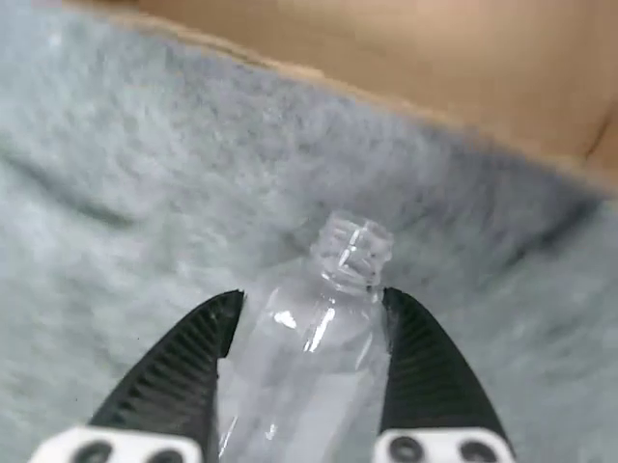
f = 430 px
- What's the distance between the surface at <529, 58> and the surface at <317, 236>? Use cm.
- Looks like 7.8 cm.
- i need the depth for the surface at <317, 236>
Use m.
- I'd estimate 0.133 m.
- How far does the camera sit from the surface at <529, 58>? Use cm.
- It's roughly 12.1 cm from the lens.
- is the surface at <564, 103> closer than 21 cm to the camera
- Yes
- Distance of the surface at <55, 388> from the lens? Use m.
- 0.149 m.
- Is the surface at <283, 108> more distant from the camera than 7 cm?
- Yes
